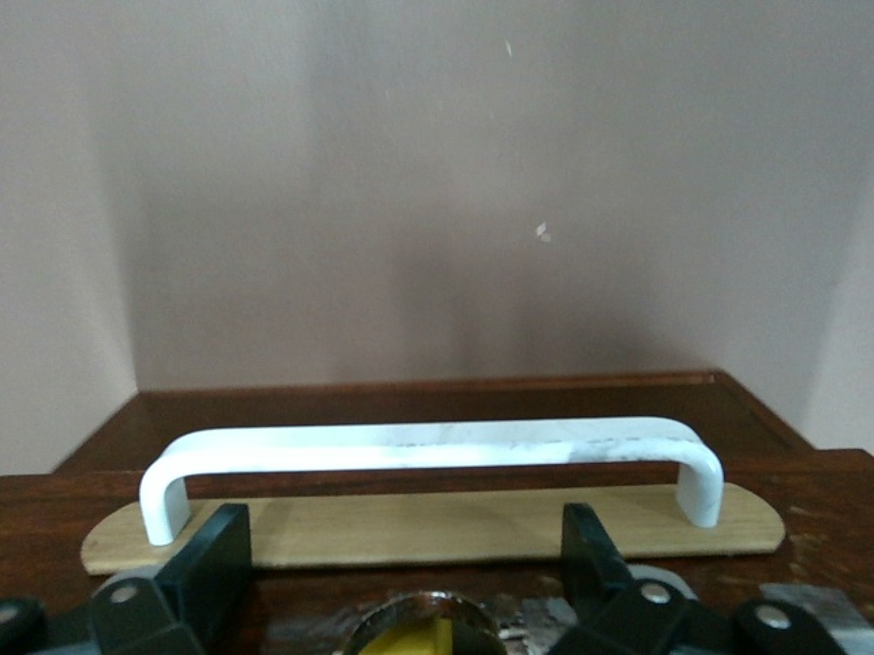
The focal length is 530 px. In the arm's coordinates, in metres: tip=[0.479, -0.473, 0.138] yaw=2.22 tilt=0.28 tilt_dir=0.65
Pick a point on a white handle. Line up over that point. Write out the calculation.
White handle: at (548, 440)
Spot straight below the gripper: (408, 533)
Offset right in the picture ≈ 0.042 m
Offset up in the picture ≈ 0.035 m
Picture right, in the arm's axes = (cos(yaw), sin(yaw)) = (cos(2.22), sin(2.22)) = (-0.605, 0.797)
Picture up, in the arm's axes = (-sin(yaw), cos(yaw)) = (-0.797, -0.605)
Move = offset right × picture right + offset up × picture up = 0.042 × (-0.605, 0.797) + 0.035 × (-0.797, -0.605) = (-0.053, 0.012) m
Goal = tip + move = (0.479, -0.473) + (-0.053, 0.012) = (0.426, -0.461) m
Distance to move = √((-0.053)² + 0.012²) = 0.054 m
Lined up before the move (within 0.02 m)? 0.054 ≥ 0.02, so no
